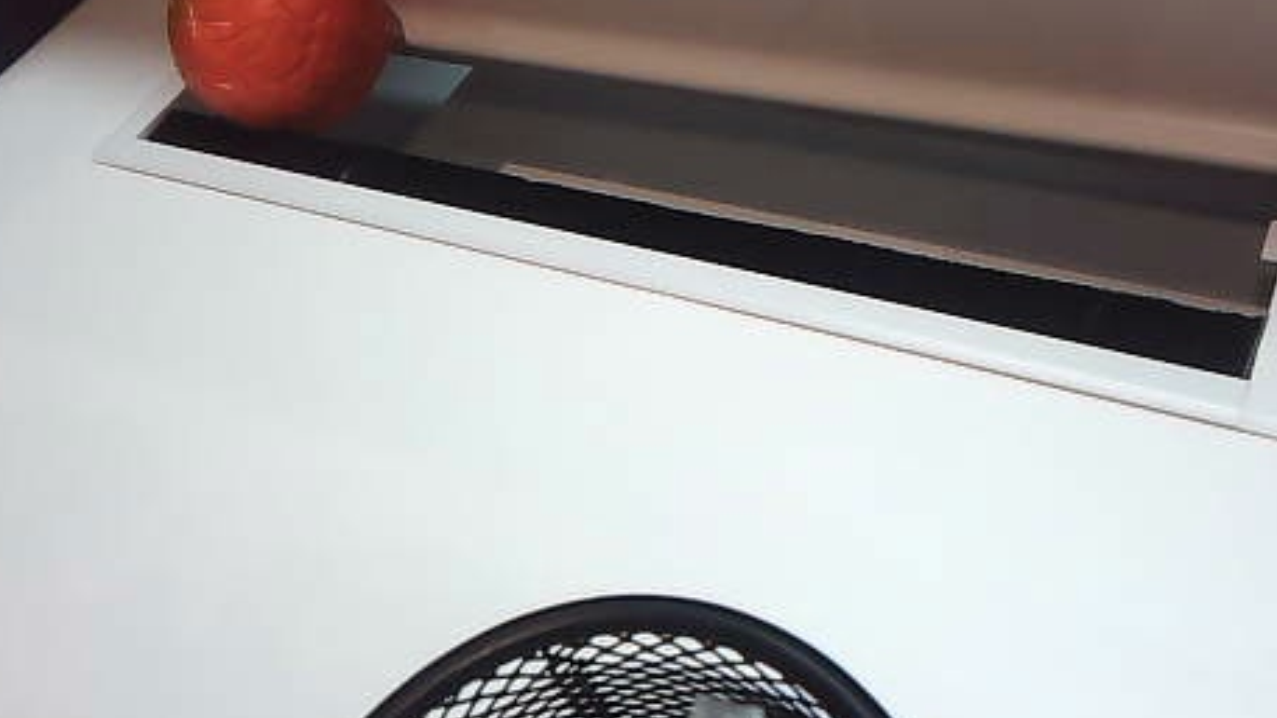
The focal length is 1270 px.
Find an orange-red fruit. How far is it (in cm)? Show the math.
Pixel: (278, 23)
Endpoints: (169, 25), (398, 25)
Apparent size = 398 - 169 = 229 px
Physical size ≈ 7.7 cm
Distance = focal length * physical size / apparent size = 1270 * 7.7 / 229 = 42.7 cm
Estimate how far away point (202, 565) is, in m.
0.337
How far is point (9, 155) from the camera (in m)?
0.496
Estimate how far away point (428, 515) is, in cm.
33.0
